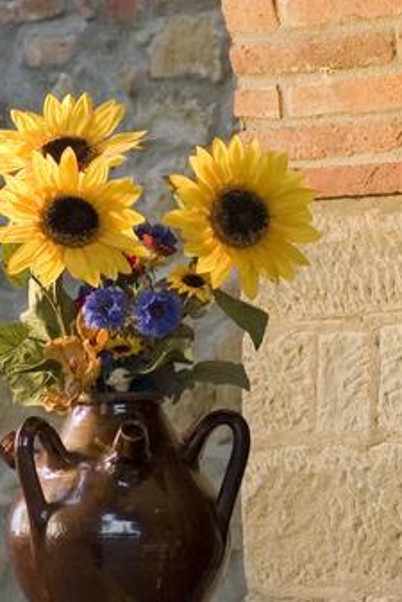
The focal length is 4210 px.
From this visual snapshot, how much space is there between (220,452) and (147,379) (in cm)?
139

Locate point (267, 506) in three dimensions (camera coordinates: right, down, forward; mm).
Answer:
(96, 298, 6106)

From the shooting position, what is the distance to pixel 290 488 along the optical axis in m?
6.08

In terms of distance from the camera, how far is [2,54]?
23.3 feet

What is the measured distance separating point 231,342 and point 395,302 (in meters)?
0.77

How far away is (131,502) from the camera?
5.16 m

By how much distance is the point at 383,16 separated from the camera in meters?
5.99

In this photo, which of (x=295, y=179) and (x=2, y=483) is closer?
(x=295, y=179)

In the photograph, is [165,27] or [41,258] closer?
[41,258]

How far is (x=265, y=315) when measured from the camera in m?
5.45

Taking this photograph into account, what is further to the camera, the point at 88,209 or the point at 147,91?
the point at 147,91

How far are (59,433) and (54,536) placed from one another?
1.03ft

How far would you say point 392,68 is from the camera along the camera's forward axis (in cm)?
598

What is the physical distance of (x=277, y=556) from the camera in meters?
6.08

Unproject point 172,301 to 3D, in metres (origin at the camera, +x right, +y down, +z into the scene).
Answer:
(-0.04, 0.00, 5.25)

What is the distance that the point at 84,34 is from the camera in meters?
7.01

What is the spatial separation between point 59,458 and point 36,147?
402mm

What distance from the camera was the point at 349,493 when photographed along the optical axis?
6019 mm

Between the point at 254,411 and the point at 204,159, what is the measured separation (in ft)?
2.86

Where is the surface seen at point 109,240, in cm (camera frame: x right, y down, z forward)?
(-11, -8, 522)

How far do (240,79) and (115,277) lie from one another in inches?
36.0
